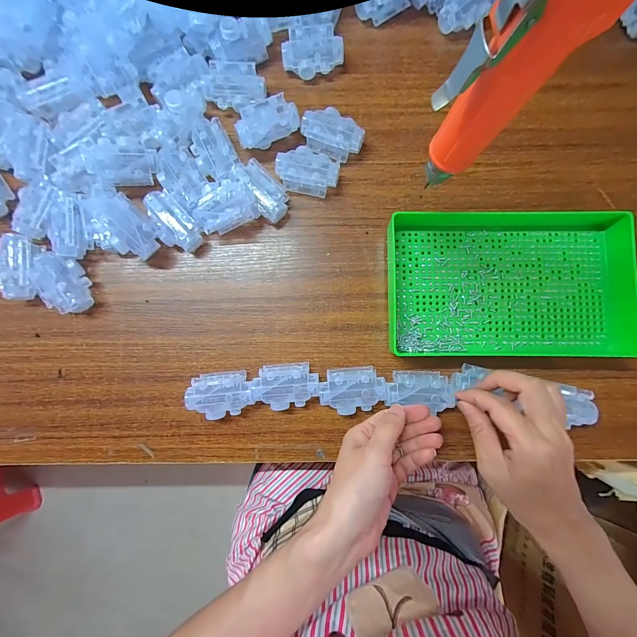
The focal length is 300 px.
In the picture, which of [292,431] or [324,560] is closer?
[324,560]

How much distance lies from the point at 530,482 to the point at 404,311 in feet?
0.586

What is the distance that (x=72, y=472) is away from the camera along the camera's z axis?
0.994 meters

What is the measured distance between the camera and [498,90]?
154 mm

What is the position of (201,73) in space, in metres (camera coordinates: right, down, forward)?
(-0.132, -0.276, 0.339)

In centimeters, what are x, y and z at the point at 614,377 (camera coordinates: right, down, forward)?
(32.4, 6.4, 33.0)

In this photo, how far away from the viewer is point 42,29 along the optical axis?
1.064 feet

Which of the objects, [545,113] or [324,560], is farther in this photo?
[545,113]

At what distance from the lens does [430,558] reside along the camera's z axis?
0.304m

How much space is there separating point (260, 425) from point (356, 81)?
417 mm

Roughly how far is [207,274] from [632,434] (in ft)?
1.624

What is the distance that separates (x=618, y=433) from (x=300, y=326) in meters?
0.361

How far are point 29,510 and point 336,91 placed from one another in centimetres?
137.8

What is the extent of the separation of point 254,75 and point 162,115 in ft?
0.366

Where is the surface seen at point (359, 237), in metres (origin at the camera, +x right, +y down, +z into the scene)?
(0.047, -0.093, 0.346)

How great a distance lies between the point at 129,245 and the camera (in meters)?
0.314

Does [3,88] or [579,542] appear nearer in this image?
[579,542]

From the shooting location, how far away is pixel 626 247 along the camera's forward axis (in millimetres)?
307

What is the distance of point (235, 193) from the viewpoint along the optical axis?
0.300 metres

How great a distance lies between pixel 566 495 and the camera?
23.0 centimetres

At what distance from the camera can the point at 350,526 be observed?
21.7 cm
